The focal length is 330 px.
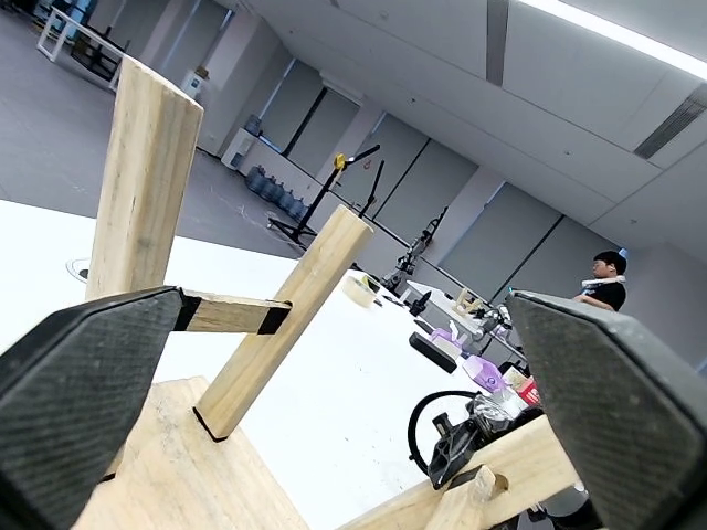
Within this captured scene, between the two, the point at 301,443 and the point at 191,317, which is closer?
the point at 191,317

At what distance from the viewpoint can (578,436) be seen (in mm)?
66

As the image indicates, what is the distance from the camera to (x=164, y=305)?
88 mm

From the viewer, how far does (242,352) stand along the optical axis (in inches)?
11.16

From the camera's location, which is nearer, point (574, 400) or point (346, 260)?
point (574, 400)

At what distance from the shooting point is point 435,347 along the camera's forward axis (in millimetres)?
1083

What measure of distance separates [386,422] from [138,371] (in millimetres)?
506

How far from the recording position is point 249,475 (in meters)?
0.286

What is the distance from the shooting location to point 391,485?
40.9cm

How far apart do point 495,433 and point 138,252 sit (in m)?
0.265

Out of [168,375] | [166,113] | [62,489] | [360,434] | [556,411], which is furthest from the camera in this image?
[360,434]

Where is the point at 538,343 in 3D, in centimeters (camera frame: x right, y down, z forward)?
(4.4, 1.4, 8.0)

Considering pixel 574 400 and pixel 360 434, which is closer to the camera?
pixel 574 400

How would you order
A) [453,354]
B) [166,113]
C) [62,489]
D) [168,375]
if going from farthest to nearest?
[453,354], [168,375], [166,113], [62,489]

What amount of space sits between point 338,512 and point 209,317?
9.66 inches

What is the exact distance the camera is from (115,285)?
0.164 metres

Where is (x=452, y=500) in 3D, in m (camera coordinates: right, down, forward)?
(0.060, 0.134, 0.207)

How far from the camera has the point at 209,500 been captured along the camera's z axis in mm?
244

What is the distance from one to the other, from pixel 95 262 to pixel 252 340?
0.133 metres

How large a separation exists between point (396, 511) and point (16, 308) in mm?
354

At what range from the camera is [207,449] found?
0.278 m

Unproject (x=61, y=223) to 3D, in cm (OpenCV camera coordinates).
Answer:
(-36.8, -7.5, 41.8)

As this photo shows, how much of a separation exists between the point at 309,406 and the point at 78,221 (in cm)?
39.5
